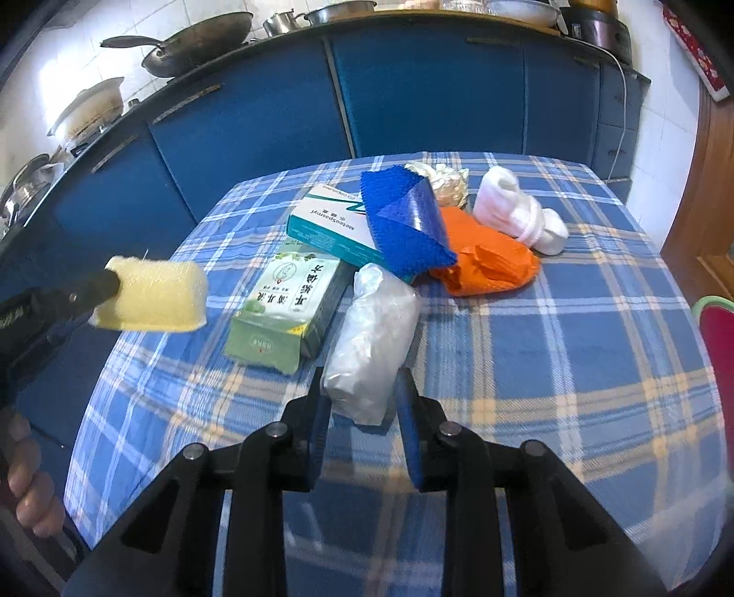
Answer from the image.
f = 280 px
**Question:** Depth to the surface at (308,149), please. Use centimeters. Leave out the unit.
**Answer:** 50.5

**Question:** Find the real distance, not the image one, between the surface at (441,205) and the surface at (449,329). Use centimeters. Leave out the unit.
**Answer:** 11.0

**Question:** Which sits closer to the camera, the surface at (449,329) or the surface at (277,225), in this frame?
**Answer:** surface at (449,329)

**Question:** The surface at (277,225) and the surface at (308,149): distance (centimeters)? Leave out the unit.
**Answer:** 31.8

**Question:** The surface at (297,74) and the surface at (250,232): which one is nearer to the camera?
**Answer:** surface at (250,232)

